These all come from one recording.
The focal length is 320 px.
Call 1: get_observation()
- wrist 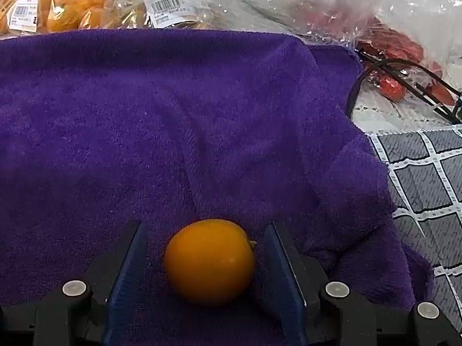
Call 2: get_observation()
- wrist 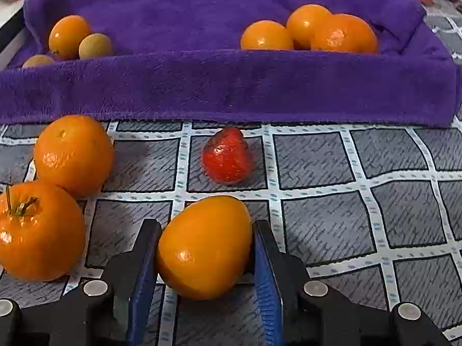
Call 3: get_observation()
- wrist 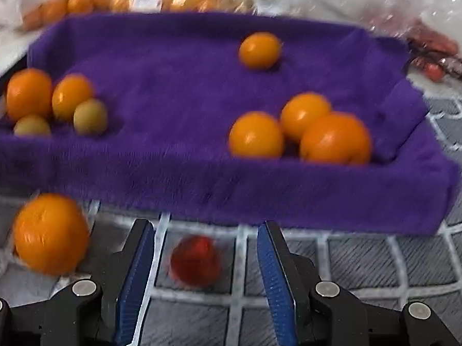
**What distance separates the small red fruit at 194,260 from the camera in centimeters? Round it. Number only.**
13

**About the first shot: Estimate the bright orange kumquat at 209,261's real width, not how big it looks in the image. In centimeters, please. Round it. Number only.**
3

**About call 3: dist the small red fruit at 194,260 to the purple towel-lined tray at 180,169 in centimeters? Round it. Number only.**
4

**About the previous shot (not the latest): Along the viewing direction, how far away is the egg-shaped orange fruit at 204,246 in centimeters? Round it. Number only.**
10

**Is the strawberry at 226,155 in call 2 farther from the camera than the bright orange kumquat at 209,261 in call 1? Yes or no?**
yes

